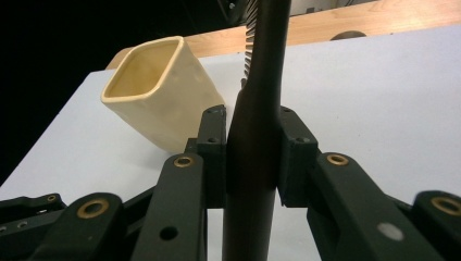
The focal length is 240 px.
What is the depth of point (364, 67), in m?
0.263
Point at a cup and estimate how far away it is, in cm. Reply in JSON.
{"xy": [159, 92], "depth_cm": 20.4}
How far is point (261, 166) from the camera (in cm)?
8.6
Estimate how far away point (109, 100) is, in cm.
22.2
